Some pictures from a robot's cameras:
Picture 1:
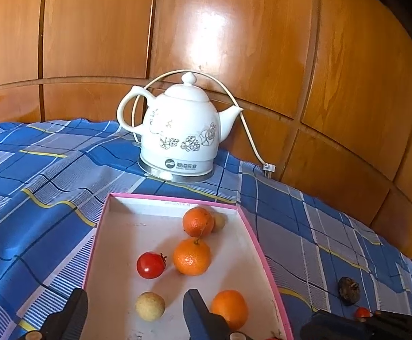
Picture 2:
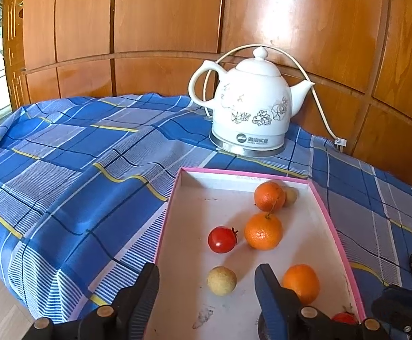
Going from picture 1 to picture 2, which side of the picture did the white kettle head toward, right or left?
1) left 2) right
2)
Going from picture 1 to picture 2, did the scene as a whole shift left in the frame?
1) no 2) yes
1)
